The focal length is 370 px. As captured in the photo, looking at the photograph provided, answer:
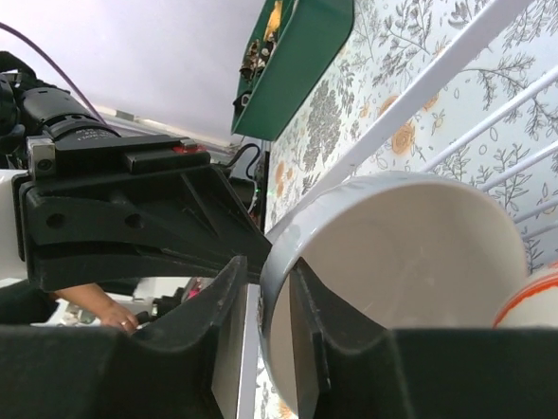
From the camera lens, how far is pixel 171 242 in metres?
0.18

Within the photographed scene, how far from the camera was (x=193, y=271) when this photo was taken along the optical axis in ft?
0.63

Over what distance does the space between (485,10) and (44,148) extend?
0.566 ft

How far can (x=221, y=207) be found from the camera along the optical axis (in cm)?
21.5

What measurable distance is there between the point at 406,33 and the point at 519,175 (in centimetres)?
21.4

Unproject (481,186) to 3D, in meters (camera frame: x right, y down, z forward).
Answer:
(0.129, -0.015, 0.239)

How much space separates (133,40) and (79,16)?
0.11 m

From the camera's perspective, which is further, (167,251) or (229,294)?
(167,251)

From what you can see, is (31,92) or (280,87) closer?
(31,92)

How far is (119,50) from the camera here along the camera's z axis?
0.81 metres

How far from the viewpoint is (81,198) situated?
0.16 meters

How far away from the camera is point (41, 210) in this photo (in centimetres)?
15.3

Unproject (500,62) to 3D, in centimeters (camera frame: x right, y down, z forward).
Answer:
(14.7, -9.8, 24.8)

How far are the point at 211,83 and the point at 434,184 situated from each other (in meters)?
0.82

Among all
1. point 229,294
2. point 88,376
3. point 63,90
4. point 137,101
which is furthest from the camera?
point 137,101

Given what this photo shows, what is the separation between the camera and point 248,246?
0.20 metres

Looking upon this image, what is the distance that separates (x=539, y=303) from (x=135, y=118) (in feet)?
3.22

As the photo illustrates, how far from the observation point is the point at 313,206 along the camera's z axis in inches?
5.60

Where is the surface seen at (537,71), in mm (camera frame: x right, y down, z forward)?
(152, -81, 220)

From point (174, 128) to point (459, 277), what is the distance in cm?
93.8

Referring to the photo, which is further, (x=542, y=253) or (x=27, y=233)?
(x=542, y=253)

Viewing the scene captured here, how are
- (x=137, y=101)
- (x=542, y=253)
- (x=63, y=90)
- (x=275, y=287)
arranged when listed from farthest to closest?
(x=137, y=101)
(x=63, y=90)
(x=542, y=253)
(x=275, y=287)

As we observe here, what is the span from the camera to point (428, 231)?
0.16 metres
